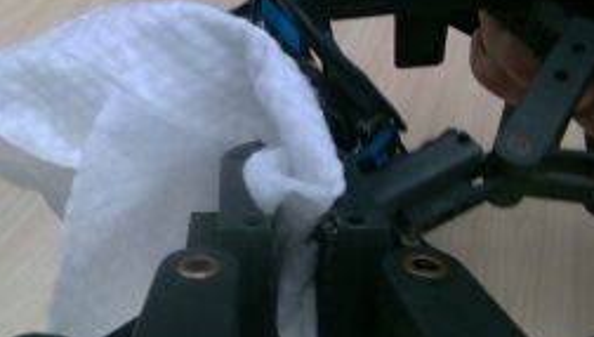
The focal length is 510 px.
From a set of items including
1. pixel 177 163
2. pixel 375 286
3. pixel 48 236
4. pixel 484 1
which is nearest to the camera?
pixel 375 286

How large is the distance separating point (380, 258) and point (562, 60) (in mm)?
97

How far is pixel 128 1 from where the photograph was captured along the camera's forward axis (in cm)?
31.4

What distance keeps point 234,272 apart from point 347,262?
0.019m

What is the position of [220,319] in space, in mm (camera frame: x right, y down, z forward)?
(-9, 18, 62)

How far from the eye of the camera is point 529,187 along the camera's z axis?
0.140 metres

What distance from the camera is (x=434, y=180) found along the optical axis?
13.3 centimetres

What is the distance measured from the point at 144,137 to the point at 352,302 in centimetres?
6.7

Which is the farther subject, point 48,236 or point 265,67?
point 48,236

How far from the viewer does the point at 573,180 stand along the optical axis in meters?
0.140

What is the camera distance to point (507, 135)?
0.137m

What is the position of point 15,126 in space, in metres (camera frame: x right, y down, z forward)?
(-0.079, -0.012, 0.135)

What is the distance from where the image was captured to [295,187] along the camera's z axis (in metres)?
0.090

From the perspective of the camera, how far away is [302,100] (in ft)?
0.319

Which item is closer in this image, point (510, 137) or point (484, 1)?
point (510, 137)

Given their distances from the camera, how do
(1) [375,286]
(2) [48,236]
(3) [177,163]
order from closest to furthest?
(1) [375,286], (3) [177,163], (2) [48,236]

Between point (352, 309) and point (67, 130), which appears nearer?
point (352, 309)

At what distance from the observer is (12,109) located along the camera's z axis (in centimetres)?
13.8

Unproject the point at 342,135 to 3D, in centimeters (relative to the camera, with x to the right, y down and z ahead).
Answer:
(1.2, -0.9, 14.1)

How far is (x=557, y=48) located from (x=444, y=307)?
0.109m

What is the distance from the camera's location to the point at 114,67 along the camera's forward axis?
0.122 metres

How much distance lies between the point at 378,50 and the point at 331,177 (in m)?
0.303
